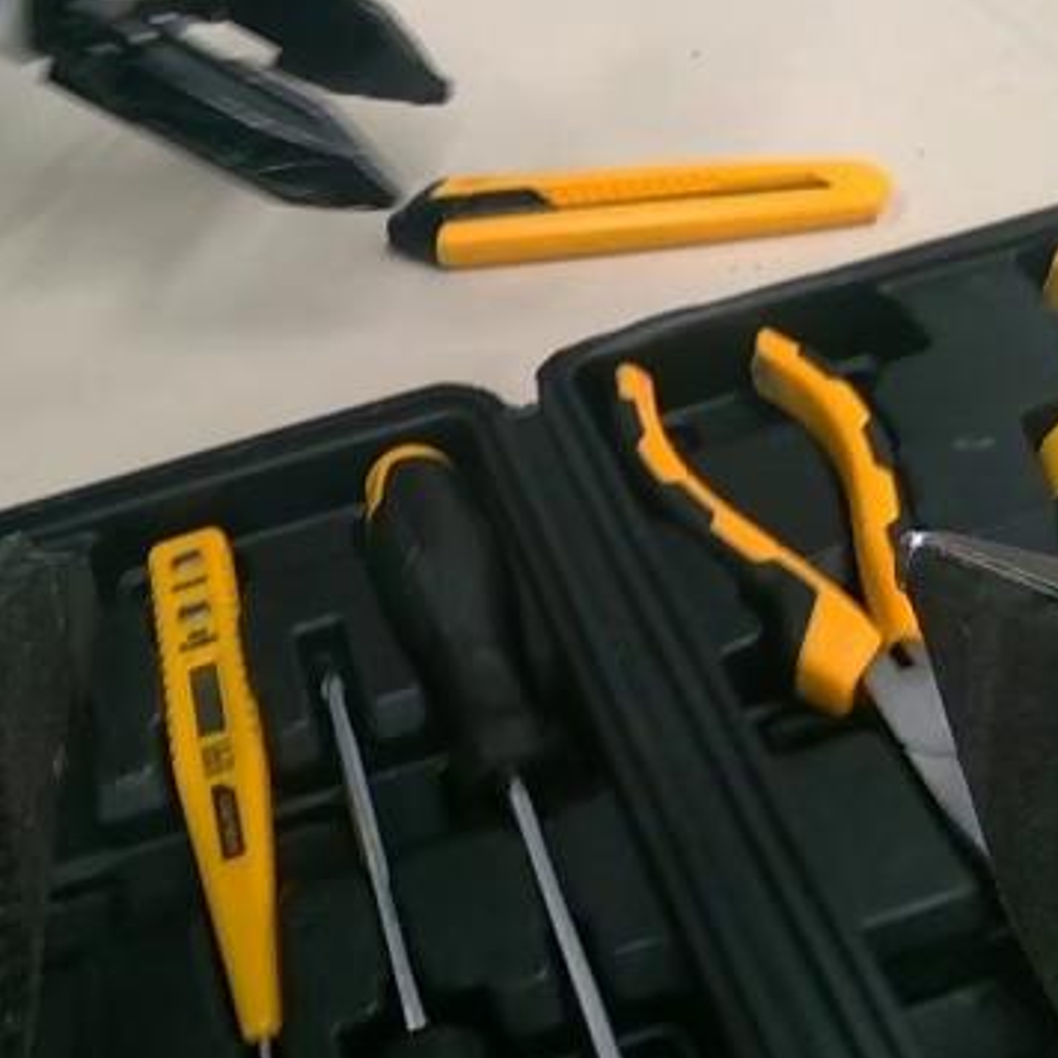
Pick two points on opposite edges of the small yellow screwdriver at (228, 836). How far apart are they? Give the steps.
Physical span ≈ 1.5 cm
Edge pixels: (191, 843), (273, 829)
Span in the image = sqrt((273 - 191)^2 + (843 - 829)^2) = 83 px
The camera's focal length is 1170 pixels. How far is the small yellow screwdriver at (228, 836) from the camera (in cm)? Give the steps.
Depth = focal length * physical span / span in the image = 1170 * 1.5 / 83 = 21.1 cm
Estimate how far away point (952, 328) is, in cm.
26.1
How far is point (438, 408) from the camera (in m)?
0.264
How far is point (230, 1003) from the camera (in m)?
0.193
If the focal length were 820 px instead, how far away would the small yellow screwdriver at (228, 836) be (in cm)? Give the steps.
Depth = focal length * physical span / span in the image = 820 * 1.5 / 83 = 14.8 cm
